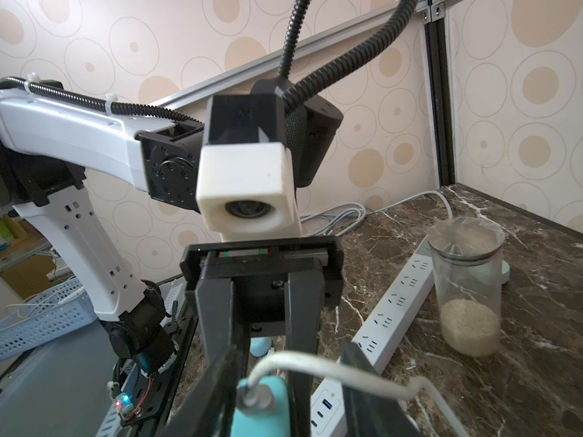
- Which is nearer to the camera, would you say: point (550, 374) or point (294, 396)?
- point (294, 396)
- Say which is nearer to the lens: point (483, 152) or point (484, 310).
- point (484, 310)
- What's the 3D distance point (106, 188) to point (484, 310)?
- approx. 0.819 m
- is point (262, 186) nearer to camera compared to point (562, 114)
- yes
- Give the 3D distance separating point (550, 374) and point (262, 186).
- approx. 0.389 m
- How far away does point (106, 188) sit from the point where this was shot?
- approx. 0.647 m
- How much distance lies between point (483, 152) and point (294, 396), point to point?
- approx. 0.695 m
